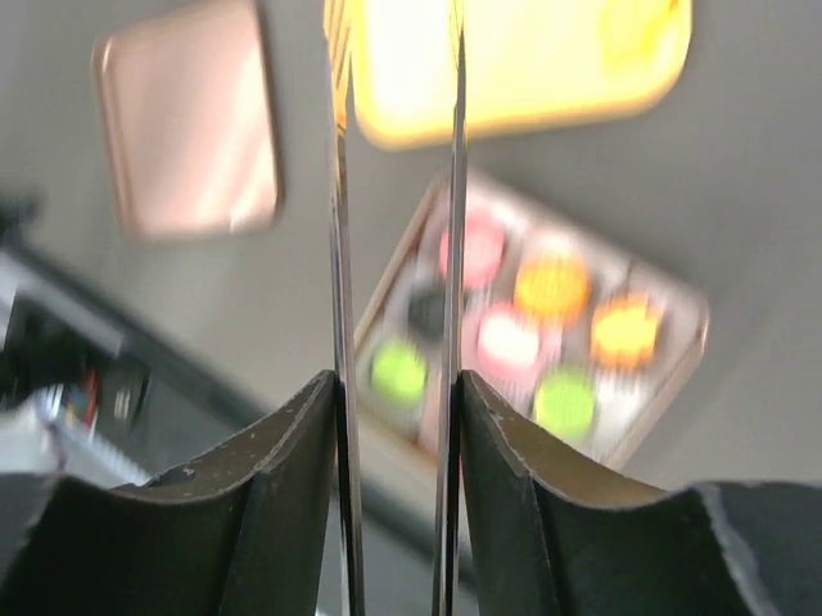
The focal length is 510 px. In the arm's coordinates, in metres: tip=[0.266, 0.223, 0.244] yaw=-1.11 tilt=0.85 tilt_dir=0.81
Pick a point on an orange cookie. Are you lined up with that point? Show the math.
Orange cookie: pixel (626, 321)
Spot straight below the gripper: (509, 317)
Offset right in the image ≈ 0.073 m
Offset up in the image ≈ 0.002 m
Image right, in the arm's axes = (cos(yaw), sin(yaw)) = (cos(-1.11), sin(-1.11)) = (0.445, -0.896)
Image up, in the arm's axes = (-sin(yaw), cos(yaw)) = (0.896, 0.445)
Move = offset right × image right + offset up × image up = 0.073 × (0.445, -0.896) + 0.002 × (0.896, 0.445) = (0.034, -0.065) m
Goal = tip + move = (0.266, 0.223) + (0.034, -0.065) = (0.300, 0.158) m
Length of the move = √(0.034² + (-0.065)²) = 0.073 m
Lined up (within 0.02 m)? 0.073 ≥ 0.02, so no
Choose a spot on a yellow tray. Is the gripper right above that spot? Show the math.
Yellow tray: pixel (552, 63)
Spot straight below the gripper: (509, 317)
Offset right in the image ≈ 0.022 m
Offset up in the image ≈ 0.170 m
Image right, in the arm's axes = (cos(yaw), sin(yaw)) = (cos(-1.11), sin(-1.11)) = (0.445, -0.896)
Image up, in the arm's axes = (-sin(yaw), cos(yaw)) = (0.896, 0.445)
Move = offset right × image right + offset up × image up = 0.022 × (0.445, -0.896) + 0.170 × (0.896, 0.445) = (0.162, 0.056) m
Goal = tip + move = (0.266, 0.223) + (0.162, 0.056) = (0.428, 0.279) m
Length of the move = √(0.162² + 0.056²) = 0.171 m
Lined up (within 0.02 m)? 0.171 ≥ 0.02, so no
